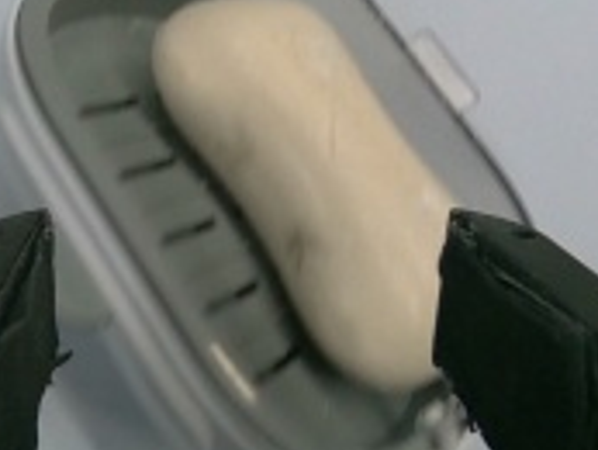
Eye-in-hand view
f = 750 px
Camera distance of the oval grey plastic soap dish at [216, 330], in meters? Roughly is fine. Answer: 0.15m
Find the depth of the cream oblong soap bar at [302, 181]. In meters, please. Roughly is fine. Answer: 0.16m
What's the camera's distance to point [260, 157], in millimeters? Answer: 163mm
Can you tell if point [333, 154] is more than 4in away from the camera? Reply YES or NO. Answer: YES
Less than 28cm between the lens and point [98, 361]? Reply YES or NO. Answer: YES
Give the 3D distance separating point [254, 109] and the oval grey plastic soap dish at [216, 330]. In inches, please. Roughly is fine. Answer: 2in
